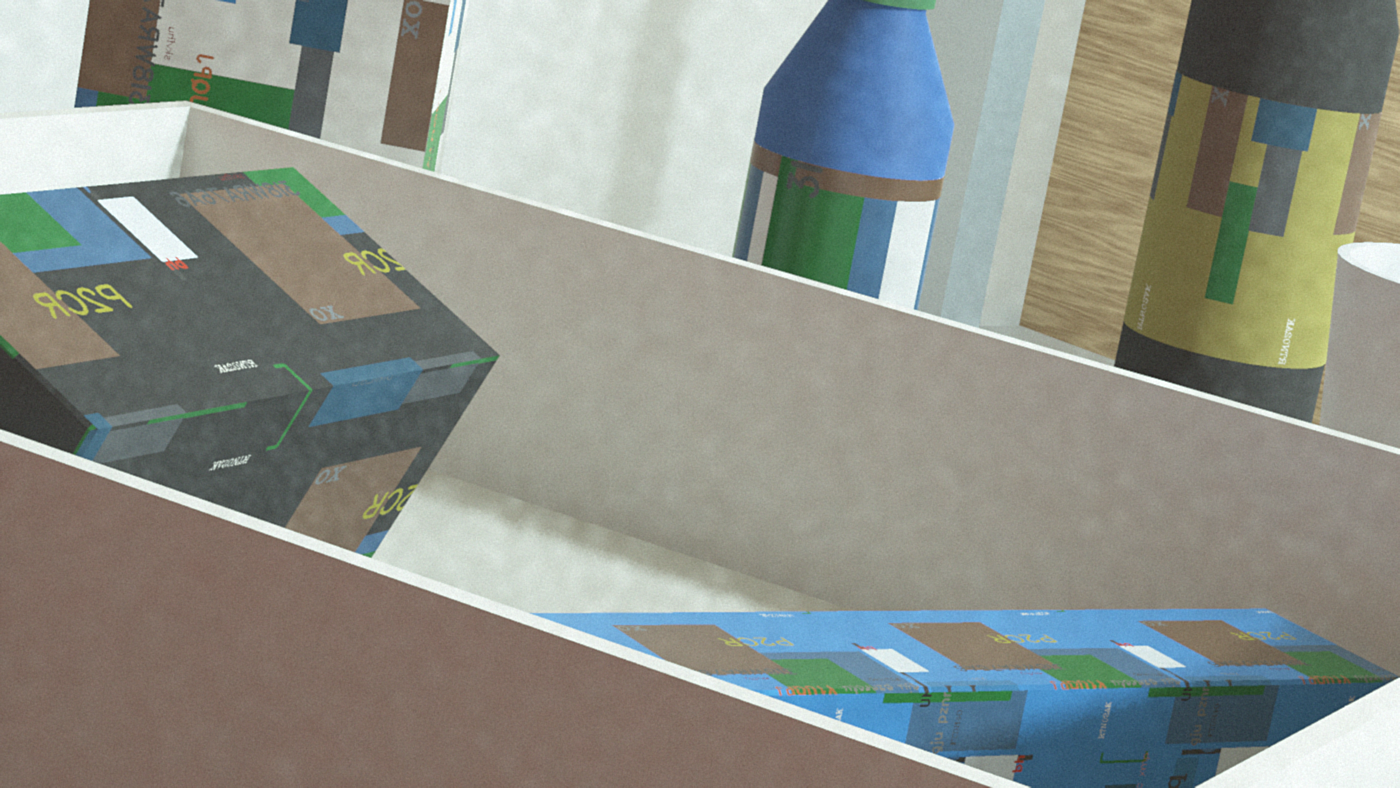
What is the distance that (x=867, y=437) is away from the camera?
856 millimetres

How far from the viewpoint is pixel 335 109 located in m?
0.98

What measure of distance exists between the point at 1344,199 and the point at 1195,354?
6.1cm

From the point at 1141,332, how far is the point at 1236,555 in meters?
0.26

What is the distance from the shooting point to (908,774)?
0.53 m

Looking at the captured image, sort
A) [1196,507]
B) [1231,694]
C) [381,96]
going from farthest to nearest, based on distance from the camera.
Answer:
[381,96]
[1196,507]
[1231,694]

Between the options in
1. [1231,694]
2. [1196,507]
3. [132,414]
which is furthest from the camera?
[1196,507]

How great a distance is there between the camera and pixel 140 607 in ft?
1.94

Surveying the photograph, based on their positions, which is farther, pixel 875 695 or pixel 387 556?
pixel 387 556

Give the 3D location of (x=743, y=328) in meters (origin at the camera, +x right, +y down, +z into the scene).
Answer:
(0.010, -0.015, 0.869)

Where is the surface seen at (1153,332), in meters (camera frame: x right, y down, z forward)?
(0.131, -0.018, 1.060)

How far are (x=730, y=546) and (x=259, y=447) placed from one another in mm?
211

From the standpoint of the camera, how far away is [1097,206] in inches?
188.92

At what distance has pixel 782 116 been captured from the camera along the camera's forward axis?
0.98 metres

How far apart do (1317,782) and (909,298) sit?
0.43 meters

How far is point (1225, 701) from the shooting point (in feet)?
2.35

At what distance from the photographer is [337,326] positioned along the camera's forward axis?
0.71 metres

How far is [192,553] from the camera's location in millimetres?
585

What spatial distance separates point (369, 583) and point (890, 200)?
0.43m

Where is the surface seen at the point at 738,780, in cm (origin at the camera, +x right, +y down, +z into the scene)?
(0.6, 5.7, 54.0)

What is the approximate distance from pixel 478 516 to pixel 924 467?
111mm

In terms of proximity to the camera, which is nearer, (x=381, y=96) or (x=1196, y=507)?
(x=1196, y=507)
